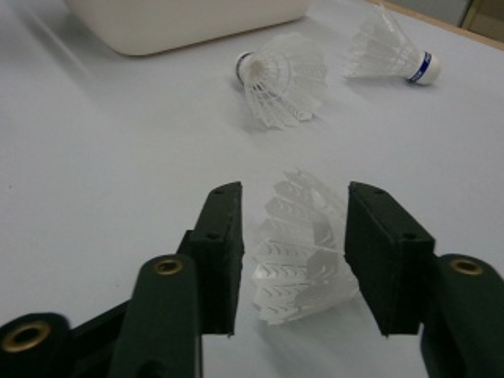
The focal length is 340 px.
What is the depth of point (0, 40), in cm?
31.6
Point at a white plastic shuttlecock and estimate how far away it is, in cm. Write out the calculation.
Location: (285, 106)
Endpoints: (267, 42), (306, 119)
Size in the image = sqrt((306 - 267)**2 + (119 - 42)**2) = 86 px
Real size ~ 6.1 cm
Depth = focal length * real size / size in the image = 340 * 6.1 / 86 = 24.1 cm
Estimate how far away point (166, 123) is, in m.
0.24
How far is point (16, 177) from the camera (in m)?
0.20
